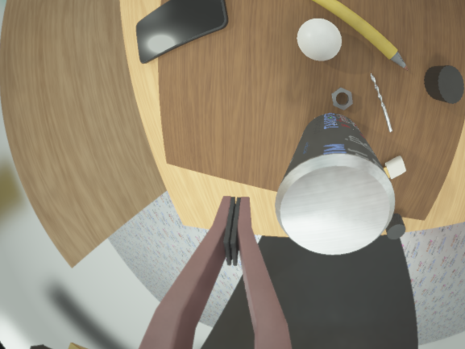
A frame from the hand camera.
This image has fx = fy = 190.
How far am I from the marker at (355, 23), measured at the fingertips?
1) 0.371 meters
2) 0.185 meters
3) 1.490 meters
4) 0.743 meters
-> 2
What movement along the gripper's own three axes takes its tips to the ball at (319, 39)?
1) 0.059 meters left, 0.101 meters down, 0.075 meters forward
2) 0.059 meters right, 0.101 meters down, 0.075 meters forward
3) 0.059 meters left, 0.101 meters up, 0.075 meters forward
4) 0.059 meters right, 0.101 meters up, 0.075 meters forward
-> 4
How far ahead of your fingertips is the plug at (394, 167), counting only the way the gripper faces?
1) 0.064 meters
2) 0.021 meters
3) 0.037 meters
-> 1
